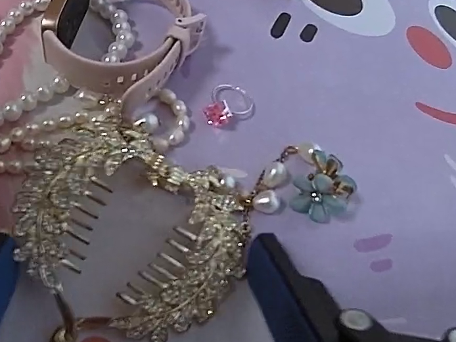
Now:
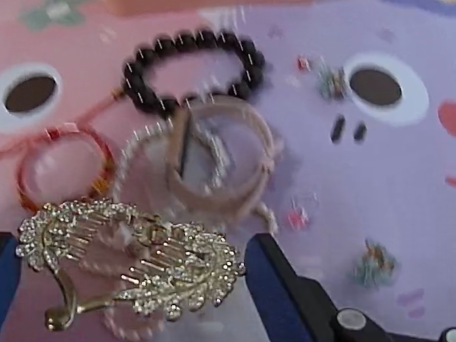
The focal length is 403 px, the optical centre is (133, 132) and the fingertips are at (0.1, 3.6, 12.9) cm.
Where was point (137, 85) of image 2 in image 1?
out of view
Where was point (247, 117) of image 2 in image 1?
out of view
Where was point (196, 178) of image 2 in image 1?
[85, 53]
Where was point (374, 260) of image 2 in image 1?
[325, 180]
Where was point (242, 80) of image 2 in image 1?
out of view
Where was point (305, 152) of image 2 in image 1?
[235, 42]
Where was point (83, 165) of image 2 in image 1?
out of view
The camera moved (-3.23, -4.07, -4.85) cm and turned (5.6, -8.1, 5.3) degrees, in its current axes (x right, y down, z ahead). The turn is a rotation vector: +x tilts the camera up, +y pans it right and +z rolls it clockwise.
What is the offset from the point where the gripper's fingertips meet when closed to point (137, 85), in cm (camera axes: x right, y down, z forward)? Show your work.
Match in image 1: out of view, so can't triangulate
Estimated depth ≈ 25.8 cm
Right of the camera = (x - centre x) · depth / focal length = (137 - 133) · 25.8 / 403 = 0.3 cm
Down from the camera = (y - centre y) · depth / focal length = (85 - 132) · 25.8 / 403 = -3.0 cm
From the fingertips = (right, down, depth) - fingertips = (0.3, -3.0, 25.8) - (0.1, 3.6, 12.9) = (0.2, -6.6, 12.9) cm
Would the fingertips close on that exact spot? no
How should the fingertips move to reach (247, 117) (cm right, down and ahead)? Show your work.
Match in image 1: out of view, so can't triangulate
Estimated depth ≈ 22.2 cm
Right of the camera ≈ 6.5 cm
Down from the camera ≈ -0.9 cm
From the fingertips = (right, down, depth) - fingertips = (6.5, -0.9, 22.2) - (0.1, 3.6, 12.9) = (6.4, -4.5, 9.3) cm
Would the fingertips close on that exact spot? no
